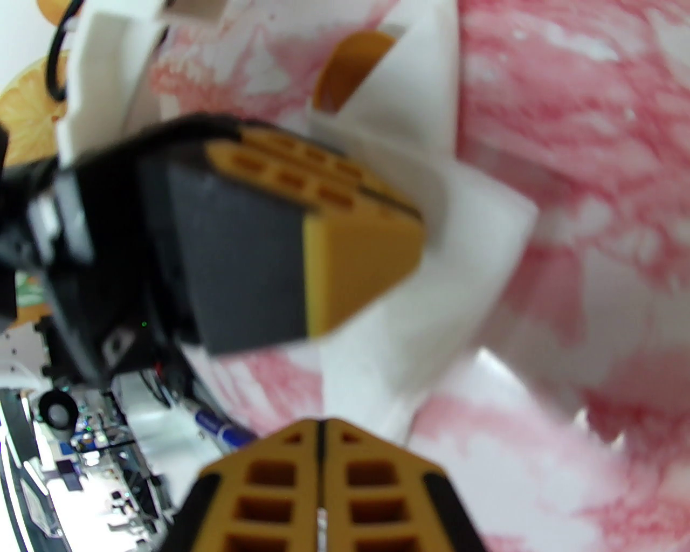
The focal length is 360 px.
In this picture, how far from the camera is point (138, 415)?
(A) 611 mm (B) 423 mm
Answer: (A)
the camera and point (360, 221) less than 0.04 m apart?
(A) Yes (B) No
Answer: (B)
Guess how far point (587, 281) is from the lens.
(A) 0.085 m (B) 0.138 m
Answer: (A)
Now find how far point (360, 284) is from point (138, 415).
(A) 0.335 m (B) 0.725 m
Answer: (B)
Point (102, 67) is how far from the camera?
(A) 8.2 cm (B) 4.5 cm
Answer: (A)
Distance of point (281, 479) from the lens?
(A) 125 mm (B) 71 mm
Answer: (B)
